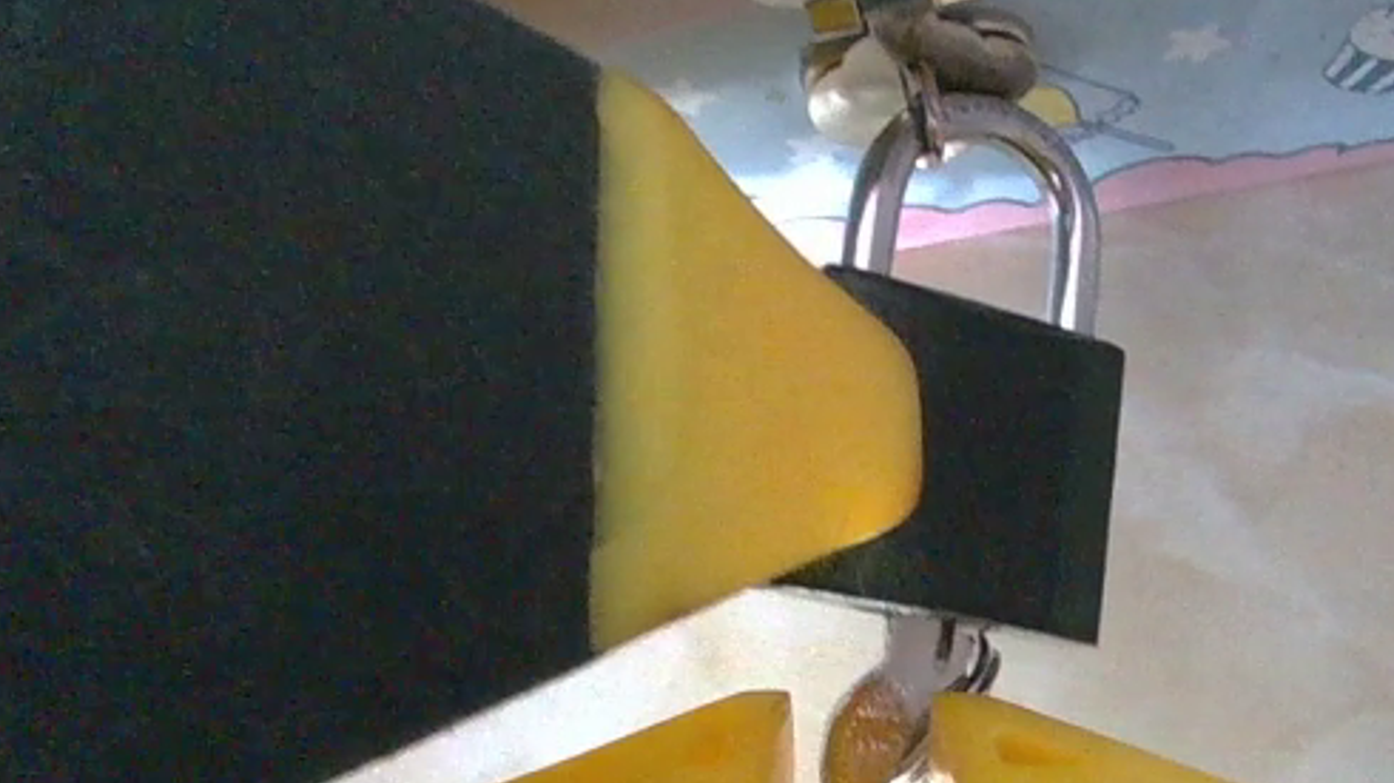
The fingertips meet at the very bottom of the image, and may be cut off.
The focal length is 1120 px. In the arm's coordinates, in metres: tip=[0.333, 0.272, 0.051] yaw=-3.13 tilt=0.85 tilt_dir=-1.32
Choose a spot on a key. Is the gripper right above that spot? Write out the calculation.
Key: pixel (897, 750)
Going straight down, the gripper lands at: (873, 751)
Gap right in the picture ≈ 0.002 m
Gap up in the picture ≈ 0.000 m
Picture right, in the arm's axes = (cos(yaw), sin(yaw)) = (cos(-3.13), sin(-3.13)) = (-1.000, -0.012)
Picture up, in the arm's axes = (-sin(yaw), cos(yaw)) = (0.012, -1.000)
Move = gap right · picture right + gap up · picture up = 0.002 · (-1.000, -0.012) + 0.000 · (0.012, -1.000) = (-0.002, 0.000) m
Goal = tip + move = (0.333, 0.272) + (-0.002, 0.000) = (0.331, 0.272) m
Length of the move = √((-0.002)² + 0.000²) = 0.002 m
Lined up (within 0.02 m)? 0.002 < 0.02, so yes
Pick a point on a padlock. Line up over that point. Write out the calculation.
Padlock: pixel (999, 459)
Going straight down, the gripper lands at: (873, 751)
Gap right in the picture ≈ 0.013 m
Gap up in the picture ≈ 0.024 m
Picture right, in the arm's axes = (cos(yaw), sin(yaw)) = (cos(-3.13), sin(-3.13)) = (-1.000, -0.012)
Picture up, in the arm's axes = (-sin(yaw), cos(yaw)) = (0.012, -1.000)
Move = gap right · picture right + gap up · picture up = 0.013 · (-1.000, -0.012) + 0.024 · (0.012, -1.000) = (-0.013, -0.024) m
Goal = tip + move = (0.333, 0.272) + (-0.013, -0.024) = (0.320, 0.248) m
Length of the move = √((-0.013)² + (-0.024)²) = 0.027 m
Lined up already (within 0.02 m)? 0.027 ≥ 0.02, so no
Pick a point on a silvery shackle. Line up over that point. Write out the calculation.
Silvery shackle: pixel (1076, 217)
Going straight down, the gripper lands at: (873, 751)
Gap right in the picture ≈ 0.022 m
Gap up in the picture ≈ 0.051 m
Picture right, in the arm's axes = (cos(yaw), sin(yaw)) = (cos(-3.13), sin(-3.13)) = (-1.000, -0.012)
Picture up, in the arm's axes = (-sin(yaw), cos(yaw)) = (0.012, -1.000)
Move = gap right · picture right + gap up · picture up = 0.022 · (-1.000, -0.012) + 0.051 · (0.012, -1.000) = (-0.021, -0.051) m
Goal = tip + move = (0.333, 0.272) + (-0.021, -0.051) = (0.312, 0.221) m
Length of the move = √((-0.021)² + (-0.051)²) = 0.055 m
Lined up already (within 0.02 m)? 0.055 ≥ 0.02, so no
